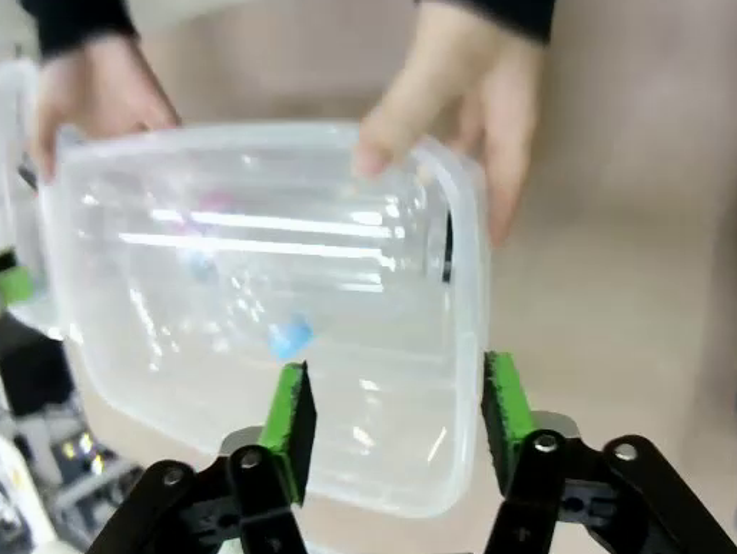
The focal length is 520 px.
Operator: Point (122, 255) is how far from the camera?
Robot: 38.5 cm
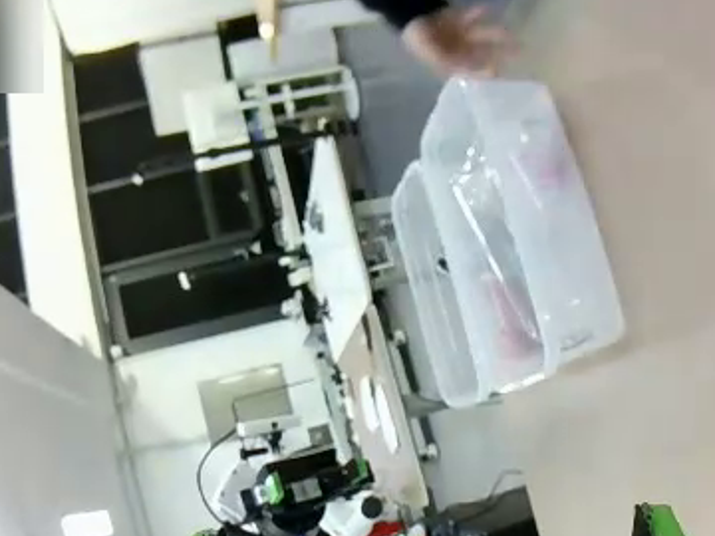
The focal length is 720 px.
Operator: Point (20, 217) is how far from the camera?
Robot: 456.5 cm
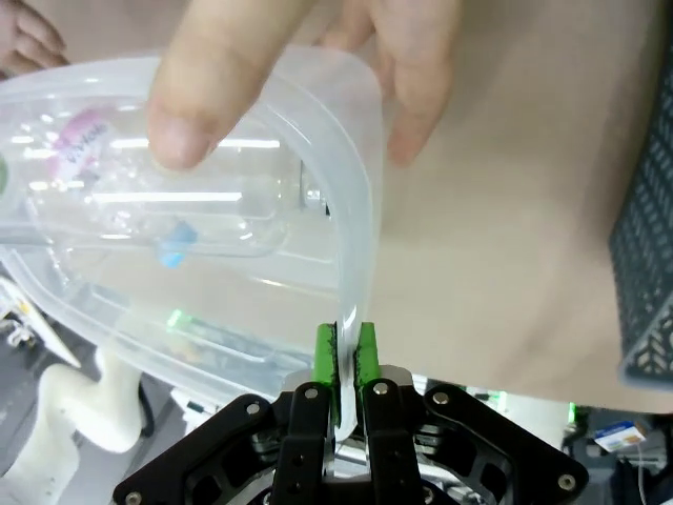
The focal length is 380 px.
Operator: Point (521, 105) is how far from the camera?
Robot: 22.9 cm
